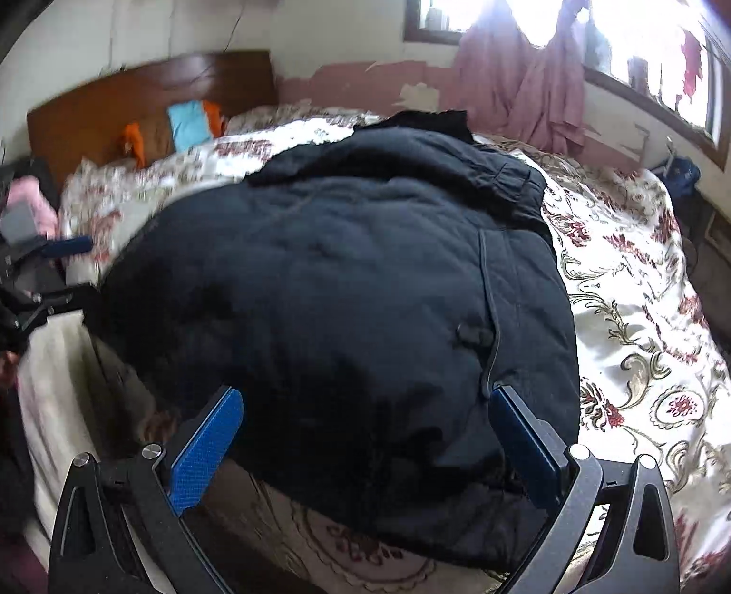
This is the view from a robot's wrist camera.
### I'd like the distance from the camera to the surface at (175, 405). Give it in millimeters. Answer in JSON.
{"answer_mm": 131}

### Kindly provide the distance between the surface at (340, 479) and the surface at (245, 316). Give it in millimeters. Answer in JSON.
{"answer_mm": 96}

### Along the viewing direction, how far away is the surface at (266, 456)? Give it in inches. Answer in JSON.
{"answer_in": 4.5}

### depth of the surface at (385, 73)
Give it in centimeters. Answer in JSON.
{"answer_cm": 119.9}

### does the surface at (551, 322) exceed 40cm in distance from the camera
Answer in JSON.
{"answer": false}

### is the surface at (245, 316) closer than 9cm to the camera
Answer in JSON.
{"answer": false}

